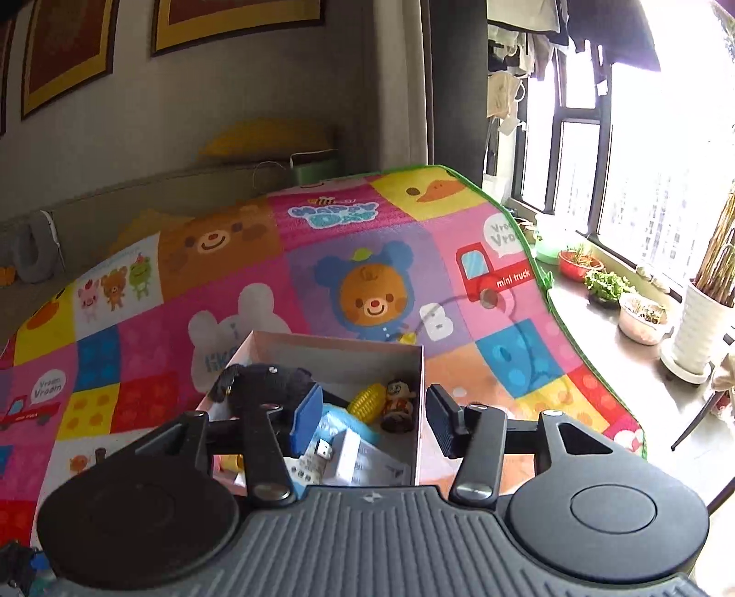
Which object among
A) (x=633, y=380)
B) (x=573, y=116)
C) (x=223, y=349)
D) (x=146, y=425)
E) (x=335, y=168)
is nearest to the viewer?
(x=146, y=425)

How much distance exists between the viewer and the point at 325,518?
48 millimetres

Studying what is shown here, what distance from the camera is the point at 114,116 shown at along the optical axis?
92.0 cm

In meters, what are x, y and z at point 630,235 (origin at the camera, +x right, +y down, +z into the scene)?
(1.827, -0.524, 1.882)

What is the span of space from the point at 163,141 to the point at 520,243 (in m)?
1.256

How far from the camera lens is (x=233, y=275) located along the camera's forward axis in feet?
1.436

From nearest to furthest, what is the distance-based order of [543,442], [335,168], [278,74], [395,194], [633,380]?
[543,442], [395,194], [335,168], [278,74], [633,380]

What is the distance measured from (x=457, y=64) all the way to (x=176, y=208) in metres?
0.971

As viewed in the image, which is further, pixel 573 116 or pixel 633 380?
pixel 573 116

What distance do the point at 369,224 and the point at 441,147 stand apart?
54.8 centimetres

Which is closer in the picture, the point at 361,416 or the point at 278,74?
the point at 361,416

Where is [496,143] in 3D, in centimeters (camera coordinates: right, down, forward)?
(125.2, -165.8, 299.7)

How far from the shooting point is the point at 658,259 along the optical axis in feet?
5.358

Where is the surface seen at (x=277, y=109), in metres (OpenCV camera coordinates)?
(-0.335, -0.709, 1.041)

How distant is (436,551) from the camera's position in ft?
0.133

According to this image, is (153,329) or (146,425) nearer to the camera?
(146,425)

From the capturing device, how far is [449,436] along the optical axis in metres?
0.099

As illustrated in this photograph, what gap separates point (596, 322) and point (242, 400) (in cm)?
182.9

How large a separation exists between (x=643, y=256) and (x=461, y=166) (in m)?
1.790

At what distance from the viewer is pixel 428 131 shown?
607 mm

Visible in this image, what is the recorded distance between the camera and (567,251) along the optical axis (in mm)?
2135

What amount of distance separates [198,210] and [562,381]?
107.9cm

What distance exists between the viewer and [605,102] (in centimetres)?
169.6
